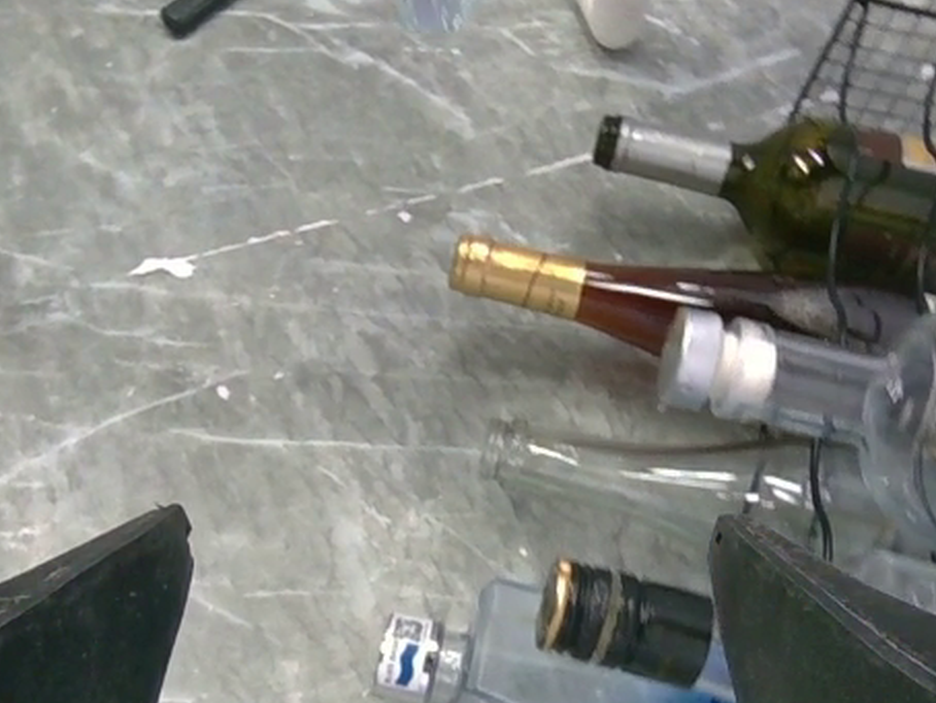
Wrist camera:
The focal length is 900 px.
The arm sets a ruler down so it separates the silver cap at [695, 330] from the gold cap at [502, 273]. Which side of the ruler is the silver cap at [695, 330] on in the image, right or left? right
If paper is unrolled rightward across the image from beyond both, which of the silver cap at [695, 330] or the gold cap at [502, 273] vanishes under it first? the gold cap
